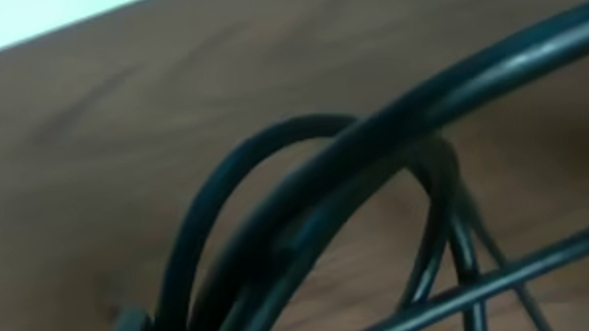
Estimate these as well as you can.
The surface at (30,240) is how far from the camera?
Answer:
38.0 cm.
Going by depth from the camera, is the surface at (211,318) the nearer one relative to the surface at (58,220)? Return a boolean.
Answer:
true
Give me the depth of the surface at (0,80).
Answer:
The surface at (0,80) sits about 44.7 cm away.
How far does the surface at (70,173) lie from the point of view of this shot?
Answer:
It's roughly 40.9 cm from the lens.
Need depth of the surface at (298,110) from the camera.
Answer:
Looks like 45.5 cm.
What is the depth value of the surface at (82,141)?
Answer:
42.4 cm, roughly.
